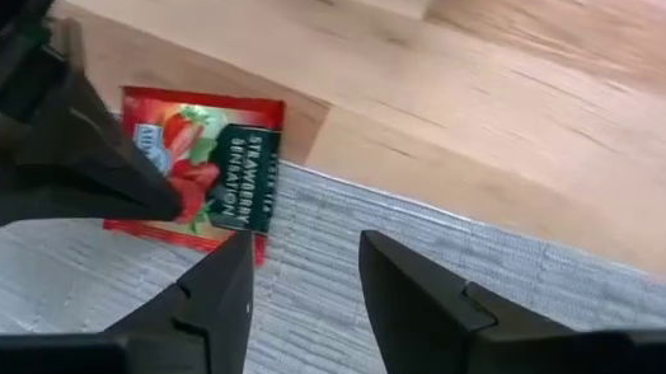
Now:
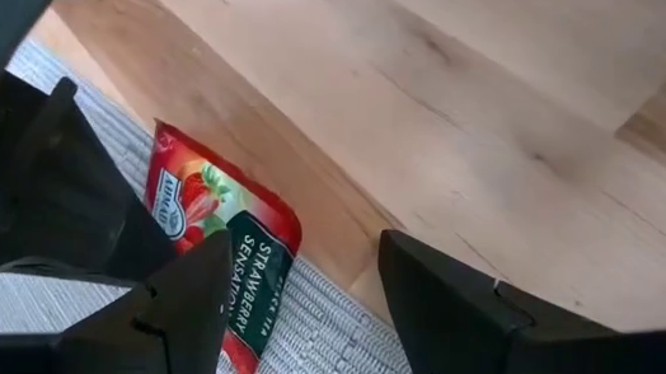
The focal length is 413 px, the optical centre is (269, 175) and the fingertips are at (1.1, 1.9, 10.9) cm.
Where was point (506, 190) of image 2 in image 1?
[382, 62]
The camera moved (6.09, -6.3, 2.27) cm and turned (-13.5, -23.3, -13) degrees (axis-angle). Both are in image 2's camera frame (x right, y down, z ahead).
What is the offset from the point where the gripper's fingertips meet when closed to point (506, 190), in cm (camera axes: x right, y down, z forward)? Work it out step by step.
Match in image 1: (382, 62)
Lens distortion: small
With the camera's turn undone = (382, 62) rotated by (13.5, 23.3, 13) degrees = (674, -36)
Shift in y = -36 - 190 = -226 px
Pixels from centre = -36 - 175 = -211 px
Depth = (focal length * move down - pixels from centre * move ahead) / shift = (413 * (-6.3) - (-211) * 2.27) / (-226) = (-2601.9 - (-478.97)) / (-226) = -2122.93 / (-226) = 9.4 cm
Right of the camera = (x - centre x) * depth / focal length = (506 - 269) * 9.4 / 413 = 5.4 cm
Down from the camera = (y - centre y) * depth / focal length = (190 - 175) * 9.4 / 413 = 0.3 cm
From the fingertips = (right, down, depth) - fingertips = (5.4, 0.3, 9.4) - (1.1, 1.9, 10.9) = (4.3, -1.6, -1.5) cm
Is that point where the fingertips would close? no
